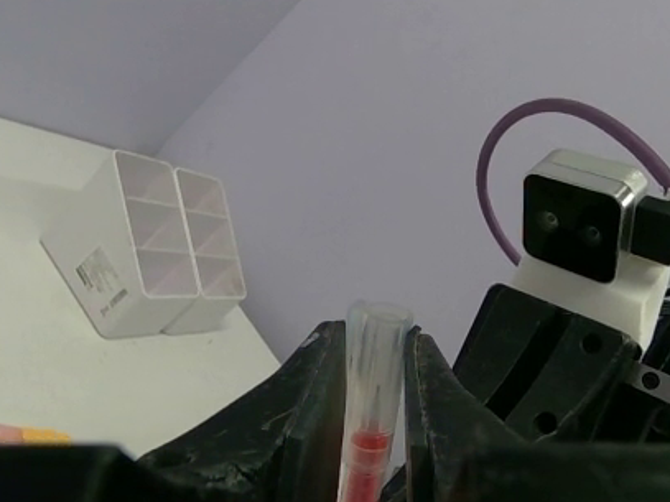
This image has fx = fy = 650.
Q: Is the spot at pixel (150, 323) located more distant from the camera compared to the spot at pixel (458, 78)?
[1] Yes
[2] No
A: 2
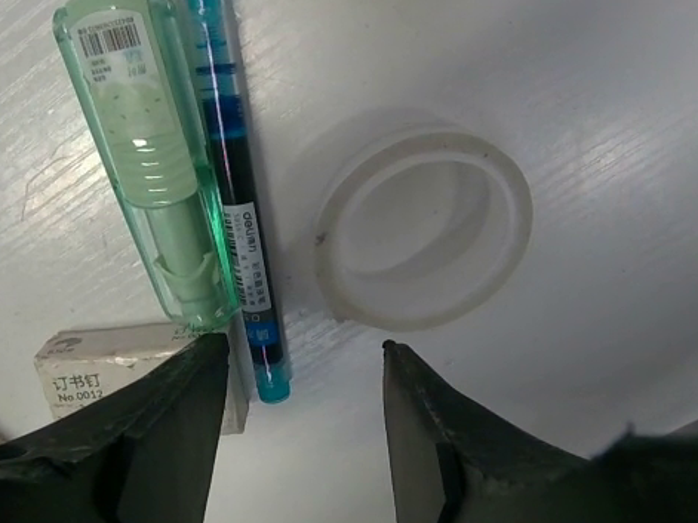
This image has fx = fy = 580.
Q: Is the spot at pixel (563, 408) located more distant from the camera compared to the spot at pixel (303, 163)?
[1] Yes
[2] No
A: 1
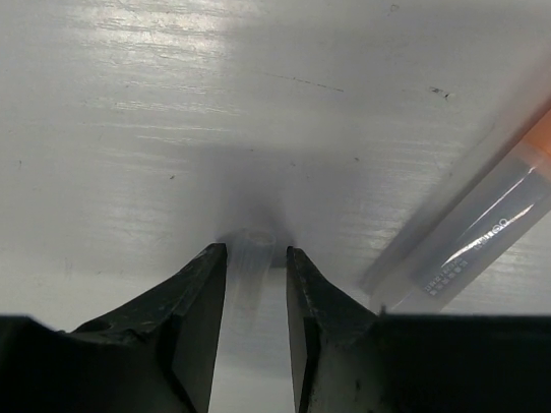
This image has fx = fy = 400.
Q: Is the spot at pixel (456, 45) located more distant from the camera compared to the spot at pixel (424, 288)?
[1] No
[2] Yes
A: 1
